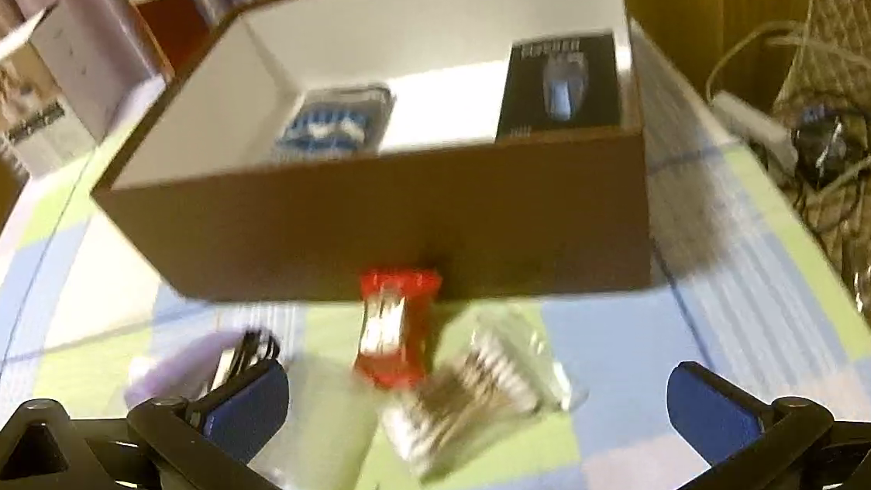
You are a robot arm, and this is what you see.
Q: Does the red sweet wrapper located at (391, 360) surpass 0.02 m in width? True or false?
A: True
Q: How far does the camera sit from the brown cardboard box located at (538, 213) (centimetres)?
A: 27.2 cm
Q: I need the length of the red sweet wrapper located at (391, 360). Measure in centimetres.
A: 6.6 cm
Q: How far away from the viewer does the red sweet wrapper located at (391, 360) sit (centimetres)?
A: 30.0 cm
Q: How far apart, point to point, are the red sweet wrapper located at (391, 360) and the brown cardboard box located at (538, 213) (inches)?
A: 4.4 in
